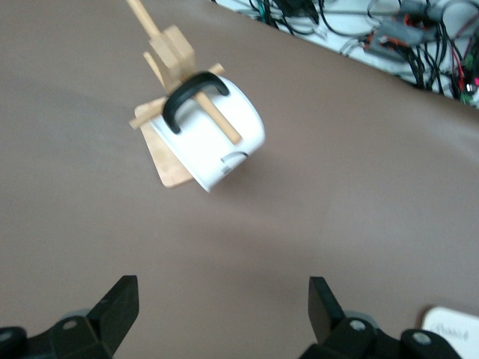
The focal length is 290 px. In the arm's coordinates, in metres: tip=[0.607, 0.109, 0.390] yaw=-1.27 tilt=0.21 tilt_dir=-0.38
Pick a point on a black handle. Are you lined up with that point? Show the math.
Black handle: pixel (193, 85)
Where the gripper would land: (209, 231)
Error right in the image: about -0.019 m
Error up in the image: about 0.149 m
Image right, in the arm's axes = (cos(yaw), sin(yaw)) = (cos(-1.27), sin(-1.27)) = (0.296, -0.955)
Image up, in the arm's axes = (-sin(yaw), cos(yaw)) = (0.955, 0.296)
Move = error right * image right + error up * image up = -0.019 * (0.296, -0.955) + 0.149 * (0.955, 0.296) = (0.137, 0.062) m
New position = tip + move = (0.607, 0.109) + (0.137, 0.062) = (0.744, 0.171) m
Length of the move = sqrt(0.137^2 + 0.062^2) = 0.150 m
Lined up (within 0.02 m)? 0.150 >= 0.02, so no
